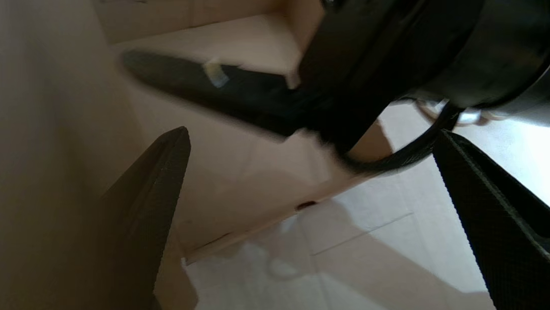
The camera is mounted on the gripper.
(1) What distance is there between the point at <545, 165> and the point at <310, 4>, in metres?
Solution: Roughly 0.62 metres in a straight line.
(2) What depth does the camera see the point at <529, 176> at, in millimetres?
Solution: It's roughly 667 millimetres from the lens.
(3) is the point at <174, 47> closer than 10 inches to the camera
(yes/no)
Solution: No
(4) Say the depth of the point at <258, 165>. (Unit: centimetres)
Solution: Its depth is about 53 centimetres.
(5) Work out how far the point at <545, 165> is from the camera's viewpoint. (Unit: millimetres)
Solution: Somewhere near 687 millimetres.
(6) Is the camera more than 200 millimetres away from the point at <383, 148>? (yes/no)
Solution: Yes
